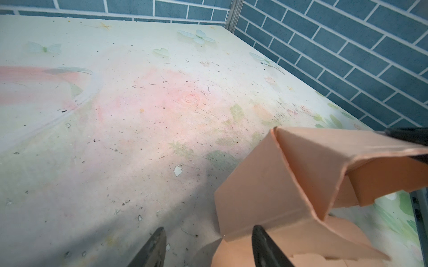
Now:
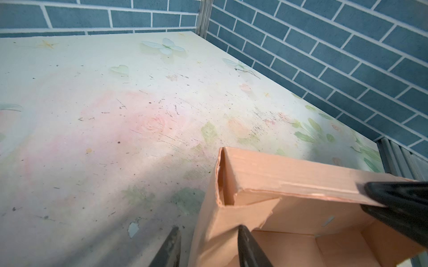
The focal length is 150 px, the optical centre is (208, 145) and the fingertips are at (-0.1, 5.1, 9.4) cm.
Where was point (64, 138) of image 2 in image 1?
[124, 98]
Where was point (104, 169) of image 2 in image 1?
[154, 125]
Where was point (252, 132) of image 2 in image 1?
[275, 117]
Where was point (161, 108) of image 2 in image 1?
[196, 87]
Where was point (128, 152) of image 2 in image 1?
[171, 116]
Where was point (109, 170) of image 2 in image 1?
[158, 126]
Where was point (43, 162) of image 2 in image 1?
[110, 113]
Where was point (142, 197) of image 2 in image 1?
[184, 150]
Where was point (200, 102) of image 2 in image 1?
[229, 87]
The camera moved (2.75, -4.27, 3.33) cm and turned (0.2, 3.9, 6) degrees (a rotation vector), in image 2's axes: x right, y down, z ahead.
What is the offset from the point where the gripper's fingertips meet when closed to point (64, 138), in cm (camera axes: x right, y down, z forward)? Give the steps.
Same point in image 1: (124, 98)
Lens distortion: small
Without the rotation = (124, 98) rotated by (-0.2, -3.9, -6) degrees = (105, 107)
Parallax in x = 105 - 64 = 41 px
Pixels from centre = 105 - 208 = -103 px
Depth = (focal length * move right - pixels from centre * move ahead) / parallax = (150 * 2.75 - (-103) * 3.33) / 41 = (412.5 - (-342.99)) / 41 = 755.49 / 41 = 18.4 cm
Right of the camera = (x - centre x) * depth / focal length = (64 - 208) * 18.4 / 150 = -17.7 cm
Down from the camera = (y - centre y) * depth / focal length = (138 - 145) * 18.4 / 150 = -0.9 cm
Offset = (right, down, depth) - fingertips = (-17.7, -0.9, 18.4) - (-0.1, 5.1, 9.4) = (-17.6, -6.0, 9.0) cm
Between the fingers? no
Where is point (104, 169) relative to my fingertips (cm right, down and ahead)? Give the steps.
Same point in image 1: (154, 125)
Lens distortion: small, but non-square pixels can throw off triangulation
Depth by eye: about 17.5 cm
Right of the camera: about -12.1 cm
Down from the camera: about 2.6 cm
Offset = (right, down, depth) - fingertips = (-12.1, 2.6, 17.5) - (-0.1, 5.1, 9.4) = (-12.0, -2.5, 8.1) cm
Between the fingers? no
